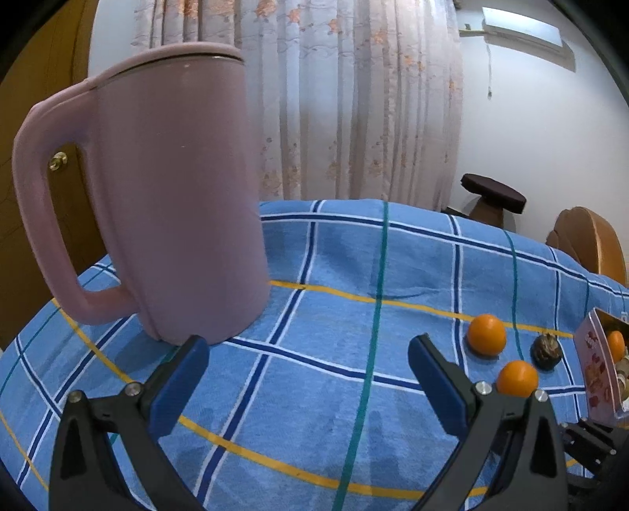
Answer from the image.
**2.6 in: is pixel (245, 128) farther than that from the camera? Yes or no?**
yes

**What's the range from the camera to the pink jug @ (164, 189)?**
4.4 in

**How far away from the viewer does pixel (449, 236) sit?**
8.4 in

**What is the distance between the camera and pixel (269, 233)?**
10.7 in

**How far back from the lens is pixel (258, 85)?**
24.7 in

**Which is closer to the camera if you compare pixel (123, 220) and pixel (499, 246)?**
pixel (123, 220)

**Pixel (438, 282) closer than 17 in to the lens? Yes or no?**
yes

